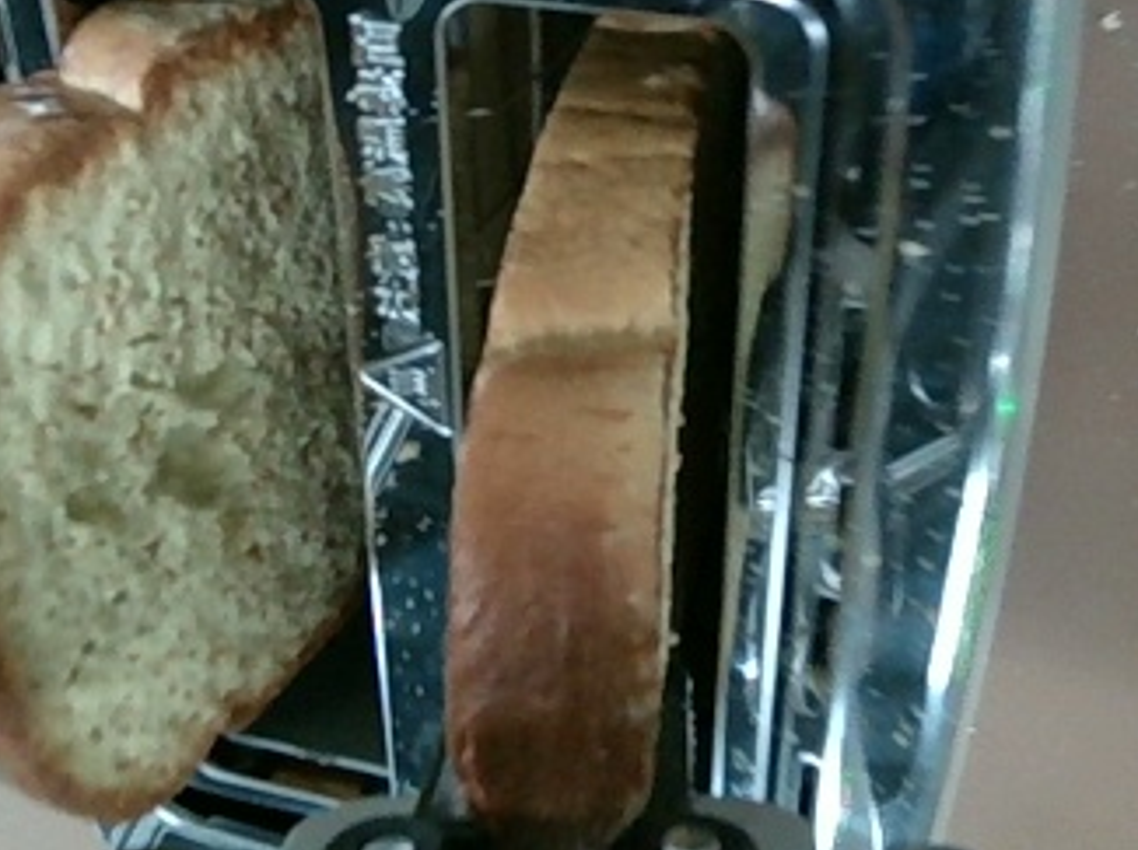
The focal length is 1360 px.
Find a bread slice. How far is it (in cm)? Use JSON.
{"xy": [96, 404], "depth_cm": 16.0}
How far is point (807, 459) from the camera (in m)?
0.167
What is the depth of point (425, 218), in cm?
16.5
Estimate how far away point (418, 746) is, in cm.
20.9
